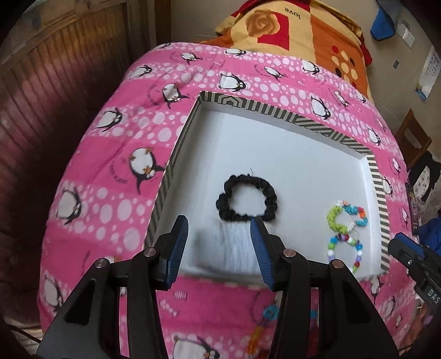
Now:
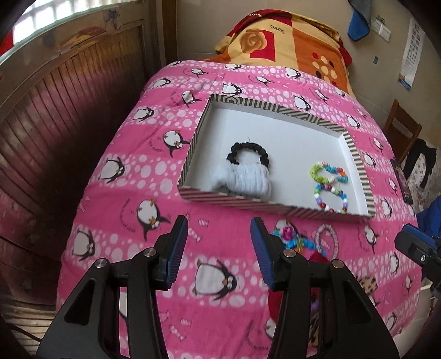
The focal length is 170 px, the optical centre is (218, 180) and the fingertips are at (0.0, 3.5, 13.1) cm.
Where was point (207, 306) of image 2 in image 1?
out of view
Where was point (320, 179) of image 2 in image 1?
[338, 228]
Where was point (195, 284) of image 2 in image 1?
[173, 355]
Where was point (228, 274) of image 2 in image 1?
[210, 348]
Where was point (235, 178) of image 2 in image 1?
[225, 254]
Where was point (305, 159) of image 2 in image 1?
[323, 196]
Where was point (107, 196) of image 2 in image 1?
[66, 242]
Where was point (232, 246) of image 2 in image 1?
[217, 321]
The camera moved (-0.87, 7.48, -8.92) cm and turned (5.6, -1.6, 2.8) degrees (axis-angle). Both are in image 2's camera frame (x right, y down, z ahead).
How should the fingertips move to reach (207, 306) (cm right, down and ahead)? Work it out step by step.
In image 1: out of view, so can't triangulate
Depth by eye ≈ 16.0 cm
Right of the camera ≈ -1.2 cm
Down from the camera ≈ 14.7 cm
Offset = (right, down, depth) - fingertips = (-1.2, 14.7, 16.0) - (0.0, 3.5, 13.1) = (-1.2, 11.2, 2.9) cm
Is that point where the fingertips would close? no
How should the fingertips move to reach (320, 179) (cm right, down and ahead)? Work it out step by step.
In image 1: (338, 228)
Lens distortion: too large to triangulate
Depth by eye ≈ 25.7 cm
Right of the camera ≈ 17.7 cm
Down from the camera ≈ -0.2 cm
Offset = (right, down, depth) - fingertips = (17.7, -0.2, 25.7) - (0.0, 3.5, 13.1) = (17.7, -3.7, 12.6) cm
Is that point where the fingertips would close? no
